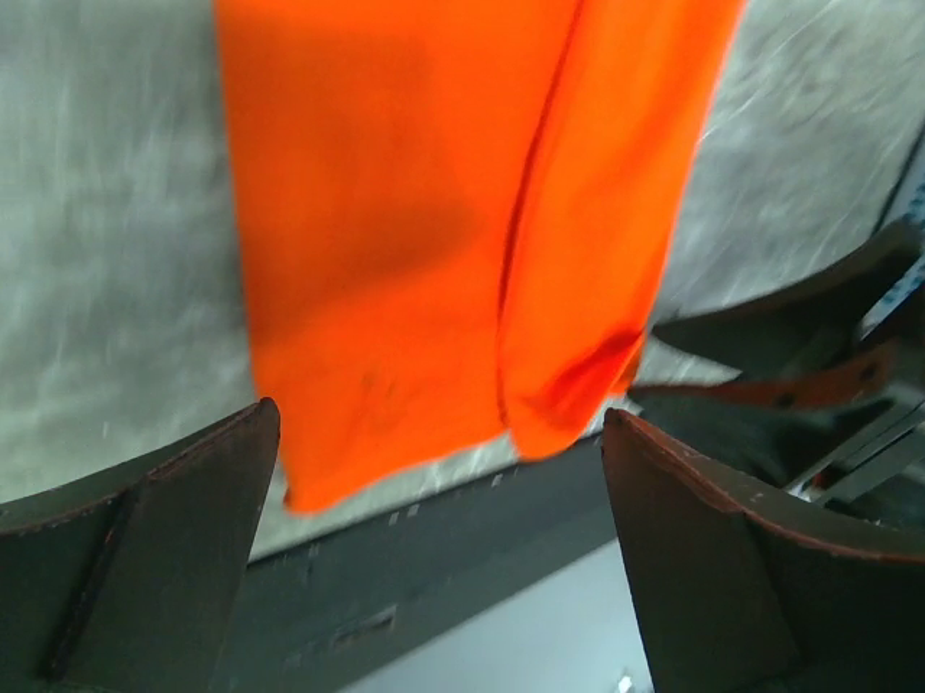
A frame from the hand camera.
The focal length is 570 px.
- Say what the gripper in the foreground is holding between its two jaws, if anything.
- Nothing visible
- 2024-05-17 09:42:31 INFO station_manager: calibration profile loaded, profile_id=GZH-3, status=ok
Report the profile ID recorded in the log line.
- The profile ID recorded in the log line is GZH-3.
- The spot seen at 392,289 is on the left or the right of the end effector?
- left
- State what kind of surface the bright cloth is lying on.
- The bright cloth is lying on a mottled grey surface.
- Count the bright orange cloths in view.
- One
